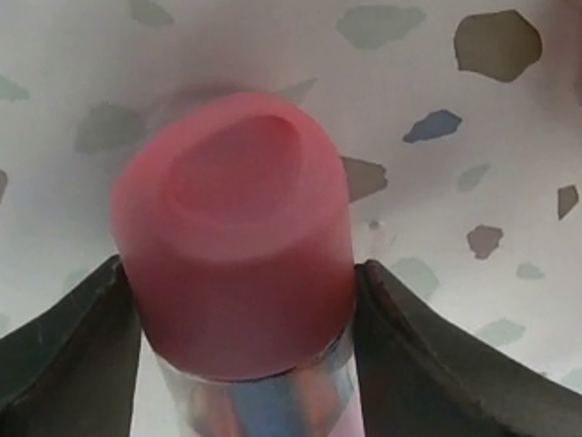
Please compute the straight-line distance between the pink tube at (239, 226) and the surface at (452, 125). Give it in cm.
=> Approximately 6.0 cm.
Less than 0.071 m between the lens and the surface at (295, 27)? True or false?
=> False.
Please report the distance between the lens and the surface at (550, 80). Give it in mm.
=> 146 mm.
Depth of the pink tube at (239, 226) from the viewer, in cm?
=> That's 11.2 cm.
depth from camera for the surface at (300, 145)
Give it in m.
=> Roughly 0.119 m.
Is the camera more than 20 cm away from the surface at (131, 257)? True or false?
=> False.
